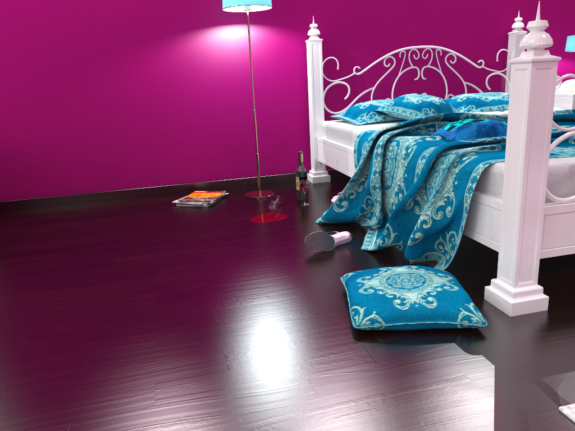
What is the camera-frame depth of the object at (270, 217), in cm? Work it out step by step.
Edge pixels: (250, 220), (285, 214)
True span across the line of sight ~ 20.2 cm
Apparent span = sqrt((285 - 250)**2 + (220 - 214)**2) = 36 px
Focal length ~ 500 px
Depth = focal length * true span / apparent span = 500 * 20.2 / 36 = 280.6 cm
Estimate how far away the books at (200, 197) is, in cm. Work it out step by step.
Edge pixels: (173, 202), (227, 193)
True span across the line of sight ~ 36.5 cm
Apparent span = sqrt((227 - 173)**2 + (202 - 193)**2) = 55 px
Depth = focal length * true span / apparent span = 500 * 36.5 / 55 = 331.8 cm
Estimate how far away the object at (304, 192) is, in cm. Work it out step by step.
Edge pixels: (304, 178), (304, 205)
True span across the line of sight ~ 16.6 cm
Apparent span = 205 - 178 = 27 px
Depth = focal length * true span / apparent span = 500 * 16.6 / 27 = 307.4 cm
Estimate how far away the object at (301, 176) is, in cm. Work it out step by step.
Edge pixels: (300, 150), (302, 202)
True span across the line of sight ~ 32.4 cm
Apparent span = sqrt((302 - 300)**2 + (202 - 150)**2) = 52 px
Depth = focal length * true span / apparent span = 500 * 32.4 / 52 = 311.5 cm
